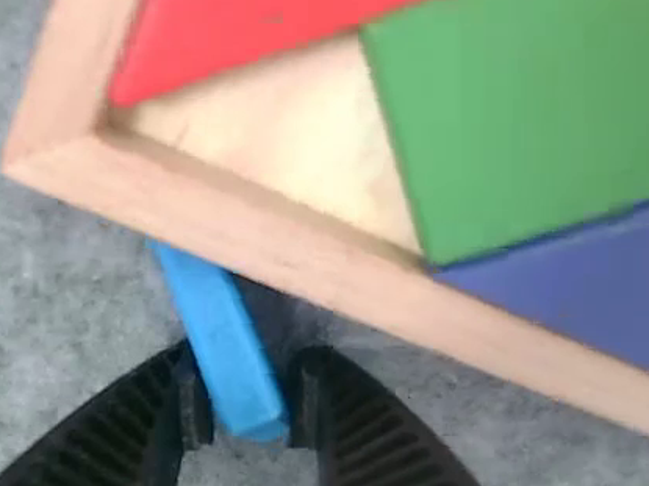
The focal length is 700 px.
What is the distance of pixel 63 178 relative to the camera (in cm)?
8.8

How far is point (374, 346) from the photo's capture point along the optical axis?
11.7 centimetres

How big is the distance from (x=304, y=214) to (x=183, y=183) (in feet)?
0.057

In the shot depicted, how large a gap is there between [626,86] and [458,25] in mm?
23

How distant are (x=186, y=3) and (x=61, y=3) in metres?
0.015

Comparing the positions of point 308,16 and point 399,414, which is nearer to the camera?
point 308,16

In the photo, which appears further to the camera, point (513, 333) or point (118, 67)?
point (513, 333)

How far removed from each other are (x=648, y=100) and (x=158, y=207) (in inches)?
2.51

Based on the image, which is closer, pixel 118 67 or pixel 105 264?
pixel 118 67

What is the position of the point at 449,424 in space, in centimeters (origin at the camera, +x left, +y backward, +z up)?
(-2.2, -12.6, -3.2)

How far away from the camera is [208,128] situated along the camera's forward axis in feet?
0.309

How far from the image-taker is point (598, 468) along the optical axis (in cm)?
13.2

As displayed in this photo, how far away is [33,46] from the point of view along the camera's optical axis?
92 mm

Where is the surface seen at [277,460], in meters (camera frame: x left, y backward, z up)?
(0.008, -0.126, -0.039)

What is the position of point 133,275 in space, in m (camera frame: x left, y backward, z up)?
(0.030, -0.109, -0.005)

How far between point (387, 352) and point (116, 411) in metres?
0.045

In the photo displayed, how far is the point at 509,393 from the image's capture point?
12.3 cm

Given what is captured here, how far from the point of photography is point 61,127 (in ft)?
0.282

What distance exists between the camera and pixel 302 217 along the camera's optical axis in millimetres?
96

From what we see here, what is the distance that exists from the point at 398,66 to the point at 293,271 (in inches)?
1.19

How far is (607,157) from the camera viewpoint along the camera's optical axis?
96mm
